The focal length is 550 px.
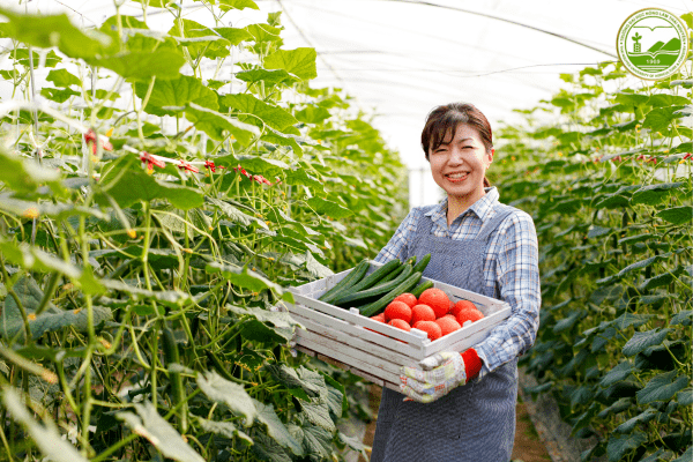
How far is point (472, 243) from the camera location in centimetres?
211

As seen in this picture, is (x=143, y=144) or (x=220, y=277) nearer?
(x=143, y=144)

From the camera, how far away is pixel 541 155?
24.8ft

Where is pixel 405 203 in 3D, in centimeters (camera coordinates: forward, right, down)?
(1116, 121, -55)

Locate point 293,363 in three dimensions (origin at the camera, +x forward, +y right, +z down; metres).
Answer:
(2.57, -0.25, 0.62)

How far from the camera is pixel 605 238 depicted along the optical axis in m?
3.56

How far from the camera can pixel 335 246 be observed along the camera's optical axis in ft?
14.3

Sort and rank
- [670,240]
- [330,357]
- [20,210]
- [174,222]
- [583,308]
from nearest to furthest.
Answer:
[20,210] < [174,222] < [330,357] < [670,240] < [583,308]

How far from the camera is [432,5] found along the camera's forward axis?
5395 mm

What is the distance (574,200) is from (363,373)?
2.76 m

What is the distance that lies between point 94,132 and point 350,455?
3.01m

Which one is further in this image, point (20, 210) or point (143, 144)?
point (143, 144)

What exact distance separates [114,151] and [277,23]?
1.02 meters

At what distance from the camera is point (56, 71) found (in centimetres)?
223

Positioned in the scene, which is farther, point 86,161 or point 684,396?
point 684,396

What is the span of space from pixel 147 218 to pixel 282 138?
0.64 meters

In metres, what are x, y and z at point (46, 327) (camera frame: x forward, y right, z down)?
(1.08, -0.59, 0.19)

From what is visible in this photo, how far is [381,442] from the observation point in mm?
2225

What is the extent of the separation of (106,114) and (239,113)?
56 cm

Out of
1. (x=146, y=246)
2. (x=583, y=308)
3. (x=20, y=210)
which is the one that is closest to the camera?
(x=20, y=210)

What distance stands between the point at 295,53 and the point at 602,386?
2284 mm

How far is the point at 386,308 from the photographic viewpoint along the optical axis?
1802 mm

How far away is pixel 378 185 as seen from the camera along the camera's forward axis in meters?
6.44
